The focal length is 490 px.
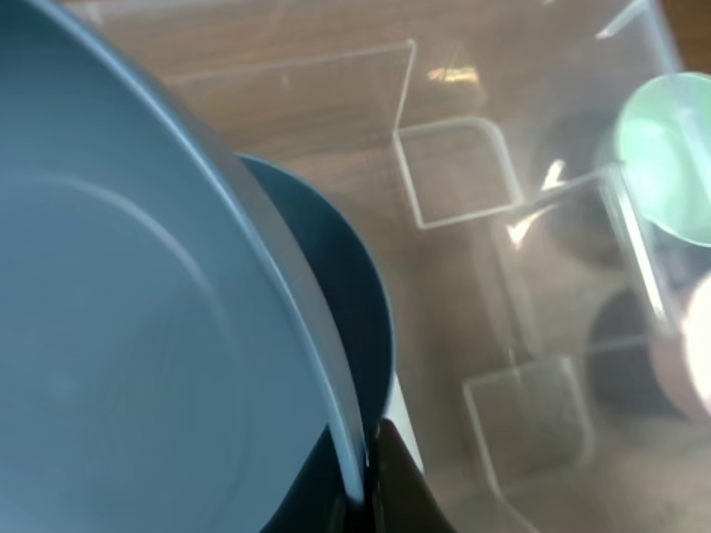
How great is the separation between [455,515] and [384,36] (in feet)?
1.047

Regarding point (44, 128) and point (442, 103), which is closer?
point (44, 128)

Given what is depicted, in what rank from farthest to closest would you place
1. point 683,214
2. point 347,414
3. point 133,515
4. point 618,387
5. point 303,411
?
point 683,214 → point 618,387 → point 133,515 → point 303,411 → point 347,414

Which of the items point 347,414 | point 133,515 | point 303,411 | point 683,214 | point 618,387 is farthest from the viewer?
point 683,214

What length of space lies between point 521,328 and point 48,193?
277mm

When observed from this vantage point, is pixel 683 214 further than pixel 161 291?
Yes

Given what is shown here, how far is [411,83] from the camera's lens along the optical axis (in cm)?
34.2

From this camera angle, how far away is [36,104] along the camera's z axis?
0.354ft

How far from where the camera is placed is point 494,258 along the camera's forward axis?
0.323m

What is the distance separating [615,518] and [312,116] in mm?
323

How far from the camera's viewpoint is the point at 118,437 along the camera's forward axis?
0.126 metres

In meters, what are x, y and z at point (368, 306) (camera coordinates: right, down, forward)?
(0.007, 0.020, 0.245)

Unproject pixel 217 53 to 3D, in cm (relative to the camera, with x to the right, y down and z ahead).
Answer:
(-9.1, -14.2, 32.6)

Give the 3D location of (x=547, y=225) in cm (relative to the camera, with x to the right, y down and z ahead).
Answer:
(13.2, -2.8, 33.4)

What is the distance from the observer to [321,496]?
6.4cm

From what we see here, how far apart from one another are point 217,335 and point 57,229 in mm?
45

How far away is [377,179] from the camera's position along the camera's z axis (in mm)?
322

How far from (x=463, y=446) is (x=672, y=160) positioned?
25.8 centimetres

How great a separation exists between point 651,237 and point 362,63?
9.32 inches

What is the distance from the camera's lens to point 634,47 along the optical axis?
0.695 feet

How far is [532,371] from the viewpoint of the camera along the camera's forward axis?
0.312 m

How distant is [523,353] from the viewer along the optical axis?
1.030 ft

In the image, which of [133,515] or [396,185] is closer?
[133,515]
